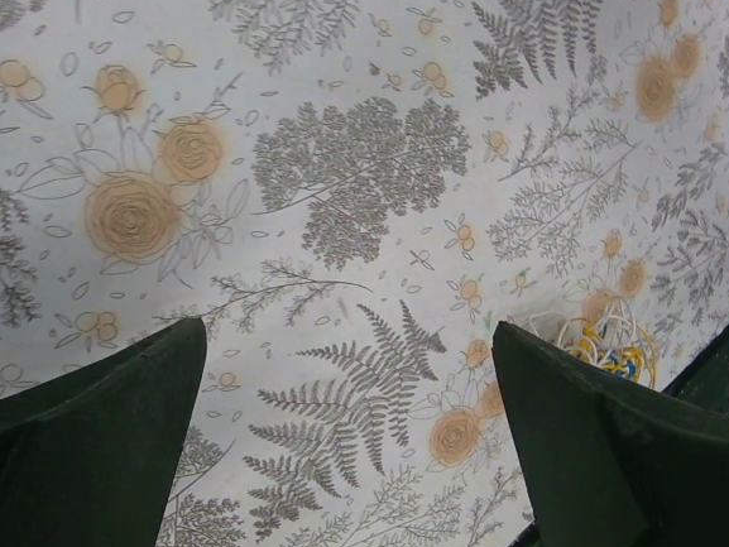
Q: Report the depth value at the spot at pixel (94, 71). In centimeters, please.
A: 20.8 centimeters
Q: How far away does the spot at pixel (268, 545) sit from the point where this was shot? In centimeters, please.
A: 28.0 centimeters
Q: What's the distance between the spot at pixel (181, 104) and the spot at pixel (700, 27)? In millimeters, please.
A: 388 millimeters
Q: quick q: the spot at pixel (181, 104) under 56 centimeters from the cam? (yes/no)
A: Yes
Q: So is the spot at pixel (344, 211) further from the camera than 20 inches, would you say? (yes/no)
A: No
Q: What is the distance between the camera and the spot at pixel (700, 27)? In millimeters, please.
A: 378 millimeters
